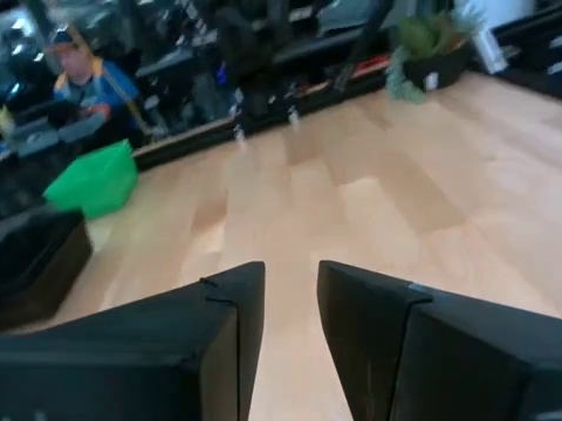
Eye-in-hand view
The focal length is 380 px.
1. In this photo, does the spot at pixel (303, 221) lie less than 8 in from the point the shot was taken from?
No.
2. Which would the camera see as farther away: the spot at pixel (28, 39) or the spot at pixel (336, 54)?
spot at pixel (28, 39)
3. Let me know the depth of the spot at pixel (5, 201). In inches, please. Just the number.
124.0
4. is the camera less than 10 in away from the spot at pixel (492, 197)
No.
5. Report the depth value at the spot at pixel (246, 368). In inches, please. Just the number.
2.7
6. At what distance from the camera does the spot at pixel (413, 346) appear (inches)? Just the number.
2.4
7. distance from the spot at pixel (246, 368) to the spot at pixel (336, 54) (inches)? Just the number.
38.8
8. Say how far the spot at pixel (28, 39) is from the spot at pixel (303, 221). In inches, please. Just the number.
112.2
